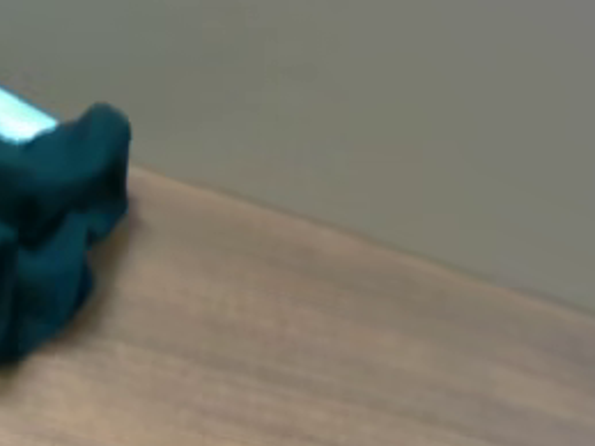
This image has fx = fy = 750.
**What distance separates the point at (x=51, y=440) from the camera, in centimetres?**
32.1 cm

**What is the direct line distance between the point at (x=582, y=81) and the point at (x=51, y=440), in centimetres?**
46.9 cm

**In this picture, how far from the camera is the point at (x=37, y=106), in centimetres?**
59.8 cm

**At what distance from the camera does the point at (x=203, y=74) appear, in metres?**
0.587 m

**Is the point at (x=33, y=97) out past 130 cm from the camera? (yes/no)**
no

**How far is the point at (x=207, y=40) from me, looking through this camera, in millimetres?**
575 mm

